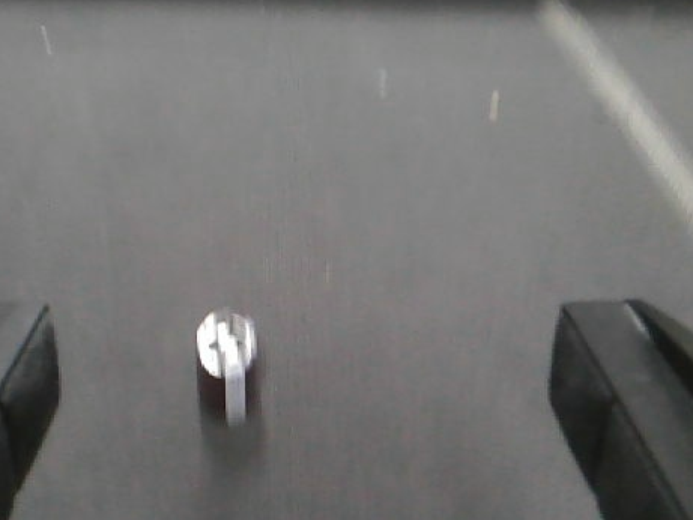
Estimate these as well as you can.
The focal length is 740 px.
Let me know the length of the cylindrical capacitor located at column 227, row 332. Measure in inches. 2.1 in
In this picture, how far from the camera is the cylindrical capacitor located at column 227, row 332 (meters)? 0.360 m
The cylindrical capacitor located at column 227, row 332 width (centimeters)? 2.7 cm
